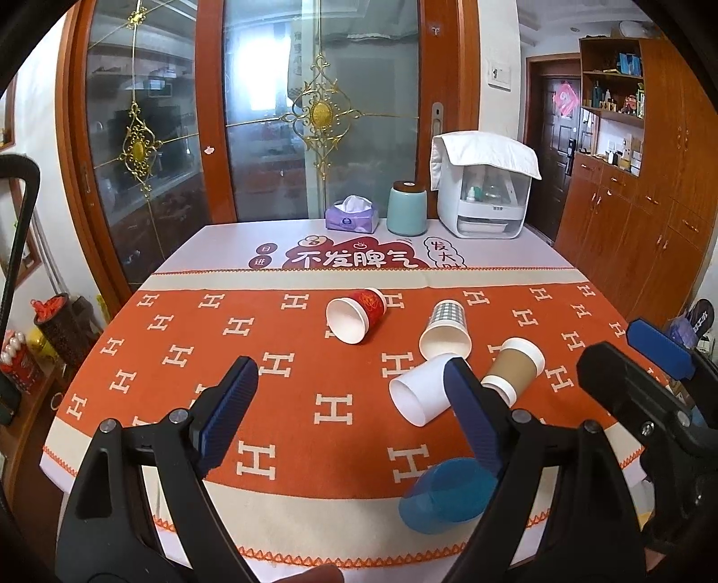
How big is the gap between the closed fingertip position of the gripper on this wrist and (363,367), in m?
0.27

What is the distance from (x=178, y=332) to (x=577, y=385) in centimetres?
69.7

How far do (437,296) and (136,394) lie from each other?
569 millimetres

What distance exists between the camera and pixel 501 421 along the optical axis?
71mm

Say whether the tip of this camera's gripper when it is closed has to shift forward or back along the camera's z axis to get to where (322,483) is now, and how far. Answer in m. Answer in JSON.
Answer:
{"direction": "forward", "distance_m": 0.109}

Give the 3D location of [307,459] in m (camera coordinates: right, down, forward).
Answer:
(-0.052, 0.204, 0.264)

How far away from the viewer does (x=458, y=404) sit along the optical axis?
0.10m

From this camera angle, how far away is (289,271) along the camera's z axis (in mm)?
603

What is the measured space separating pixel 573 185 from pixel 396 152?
2.10 meters

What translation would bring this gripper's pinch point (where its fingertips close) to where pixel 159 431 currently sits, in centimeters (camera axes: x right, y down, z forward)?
(-6.0, 1.2, -7.0)

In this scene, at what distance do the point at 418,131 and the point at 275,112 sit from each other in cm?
45.2

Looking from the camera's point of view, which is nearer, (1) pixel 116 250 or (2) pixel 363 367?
(2) pixel 363 367

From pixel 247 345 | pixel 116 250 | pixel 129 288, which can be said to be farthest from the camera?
pixel 129 288

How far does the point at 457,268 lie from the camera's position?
0.62 m

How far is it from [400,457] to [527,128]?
3.99 m

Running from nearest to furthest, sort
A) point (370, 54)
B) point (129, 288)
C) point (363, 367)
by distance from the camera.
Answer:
point (363, 367)
point (370, 54)
point (129, 288)

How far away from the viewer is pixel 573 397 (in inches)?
11.62

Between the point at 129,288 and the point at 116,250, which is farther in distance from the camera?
the point at 129,288

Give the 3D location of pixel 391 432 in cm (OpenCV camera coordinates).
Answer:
(4.8, 18.4, 29.4)

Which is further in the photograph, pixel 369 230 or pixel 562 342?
pixel 369 230

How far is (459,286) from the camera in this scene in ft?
1.81

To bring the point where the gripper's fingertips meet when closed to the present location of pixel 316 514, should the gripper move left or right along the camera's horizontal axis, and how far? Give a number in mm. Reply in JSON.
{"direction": "left", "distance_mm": 37}

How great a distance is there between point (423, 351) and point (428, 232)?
0.50 meters

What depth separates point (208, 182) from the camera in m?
0.80

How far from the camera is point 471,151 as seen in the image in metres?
0.60

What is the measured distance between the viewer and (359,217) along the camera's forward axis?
75.8 cm

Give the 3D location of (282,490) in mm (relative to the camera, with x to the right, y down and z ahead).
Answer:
(-76, 228, 228)
